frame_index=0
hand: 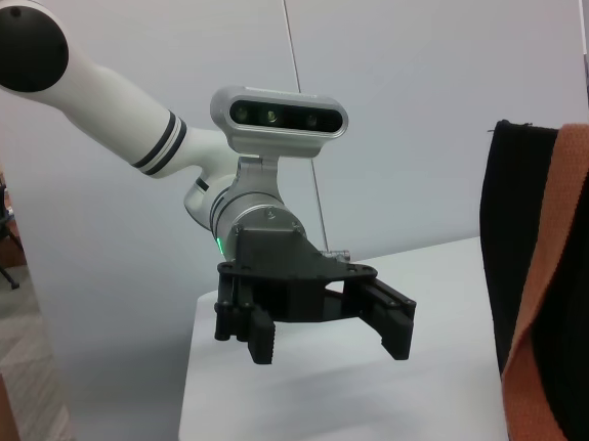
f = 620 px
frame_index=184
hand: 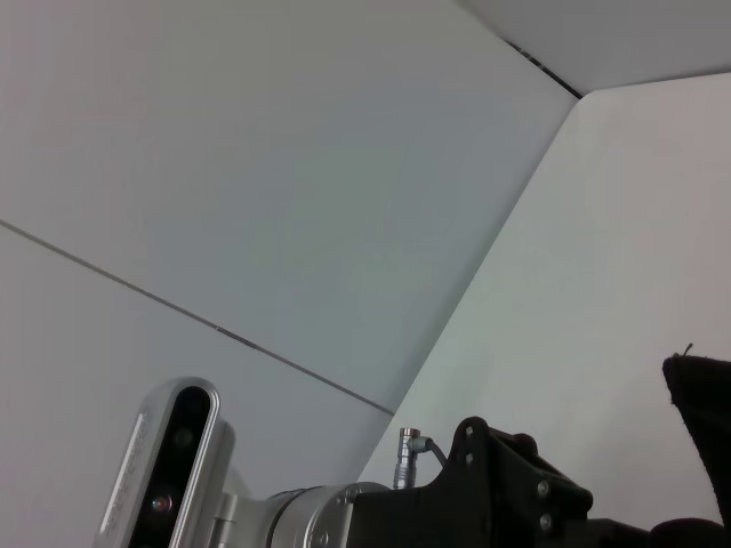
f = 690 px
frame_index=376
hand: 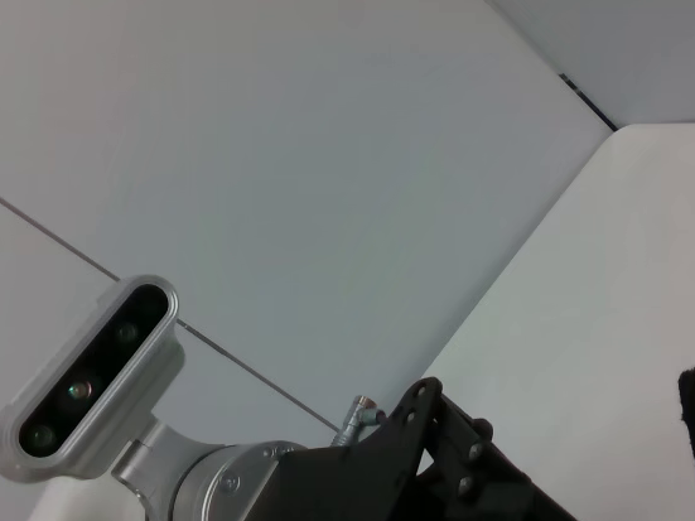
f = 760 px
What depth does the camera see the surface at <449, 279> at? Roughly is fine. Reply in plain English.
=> The picture puts the surface at <449, 279> at a depth of 75 cm.
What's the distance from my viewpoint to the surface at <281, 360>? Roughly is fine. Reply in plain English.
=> The camera depth at the surface at <281, 360> is 72 cm.
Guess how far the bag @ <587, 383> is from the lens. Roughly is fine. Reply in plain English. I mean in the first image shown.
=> The range from the camera to the bag @ <587, 383> is 26 cm.
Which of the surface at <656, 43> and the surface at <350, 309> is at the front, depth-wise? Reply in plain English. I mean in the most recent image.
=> Of the surface at <656, 43> and the surface at <350, 309>, the shallower in depth is the surface at <656, 43>.
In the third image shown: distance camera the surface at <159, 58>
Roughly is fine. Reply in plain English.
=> The distance from the camera to the surface at <159, 58> is 64 cm.
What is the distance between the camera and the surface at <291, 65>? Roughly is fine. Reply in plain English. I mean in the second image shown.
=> The picture puts the surface at <291, 65> at a depth of 66 cm.
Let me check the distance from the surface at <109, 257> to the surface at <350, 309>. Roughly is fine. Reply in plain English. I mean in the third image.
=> The Euclidean distance from the surface at <109, 257> to the surface at <350, 309> measures 22 cm.
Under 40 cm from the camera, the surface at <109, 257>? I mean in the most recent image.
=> no
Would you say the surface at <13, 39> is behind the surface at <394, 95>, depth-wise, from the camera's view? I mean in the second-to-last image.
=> no
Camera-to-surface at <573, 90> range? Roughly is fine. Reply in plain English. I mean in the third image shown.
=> Along the camera's viewing axis, the surface at <573, 90> is 75 cm out.
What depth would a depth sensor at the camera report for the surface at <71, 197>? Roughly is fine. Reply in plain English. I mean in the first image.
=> Measured from the camera, the surface at <71, 197> is 83 cm away.
